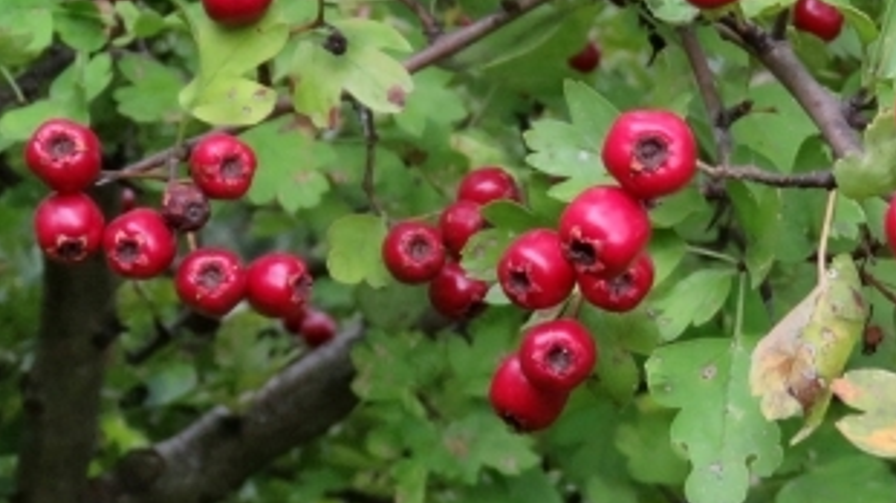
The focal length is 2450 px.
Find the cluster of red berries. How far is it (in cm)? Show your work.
Position in the image: (163, 224)
Edge pixels: (27, 157), (333, 322)
Apparent size = sqrt((333 - 27)**2 + (322 - 157)**2) = 348 px
Actual size ~ 4.0 cm
Distance from the camera = focal length * actual size / apparent size = 2450 * 4.0 / 348 = 28.2 cm
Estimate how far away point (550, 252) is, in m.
0.247
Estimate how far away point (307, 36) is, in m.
0.274
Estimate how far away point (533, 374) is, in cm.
25.6
